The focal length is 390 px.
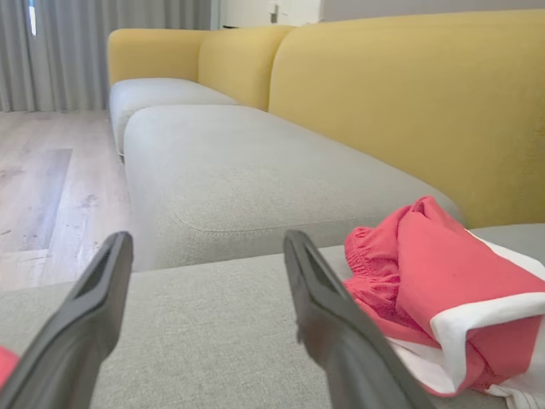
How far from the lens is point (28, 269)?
3.187 ft

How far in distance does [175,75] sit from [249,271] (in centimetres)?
252.6

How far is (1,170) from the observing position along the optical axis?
1.670 meters

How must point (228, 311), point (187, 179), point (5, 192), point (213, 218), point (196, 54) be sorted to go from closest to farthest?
1. point (228, 311)
2. point (213, 218)
3. point (187, 179)
4. point (5, 192)
5. point (196, 54)

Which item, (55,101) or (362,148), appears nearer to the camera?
(362,148)

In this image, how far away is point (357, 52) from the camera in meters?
1.132

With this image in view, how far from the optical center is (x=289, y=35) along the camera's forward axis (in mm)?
1587

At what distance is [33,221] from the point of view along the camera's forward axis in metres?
1.224

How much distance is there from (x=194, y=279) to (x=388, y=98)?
0.803 metres

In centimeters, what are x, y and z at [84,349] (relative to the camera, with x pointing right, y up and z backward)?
(-3.5, -2.7, -6.7)

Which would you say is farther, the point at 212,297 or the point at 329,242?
the point at 329,242

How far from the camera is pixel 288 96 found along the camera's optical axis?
151.3cm

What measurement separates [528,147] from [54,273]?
3.592 feet

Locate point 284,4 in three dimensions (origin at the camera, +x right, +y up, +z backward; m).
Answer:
(0.060, 1.090, -2.151)

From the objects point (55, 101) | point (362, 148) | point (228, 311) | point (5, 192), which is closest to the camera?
point (228, 311)

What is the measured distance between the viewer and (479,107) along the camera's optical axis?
31.46 inches

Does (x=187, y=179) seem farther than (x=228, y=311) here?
Yes

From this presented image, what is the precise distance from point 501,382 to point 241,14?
115.13 inches

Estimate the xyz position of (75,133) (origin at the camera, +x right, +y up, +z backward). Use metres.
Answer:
(-1.308, 0.481, -2.411)

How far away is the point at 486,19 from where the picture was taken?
0.838 metres

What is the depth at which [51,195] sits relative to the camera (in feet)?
4.736

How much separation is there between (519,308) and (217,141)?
0.780 m

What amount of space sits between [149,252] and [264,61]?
1247 mm
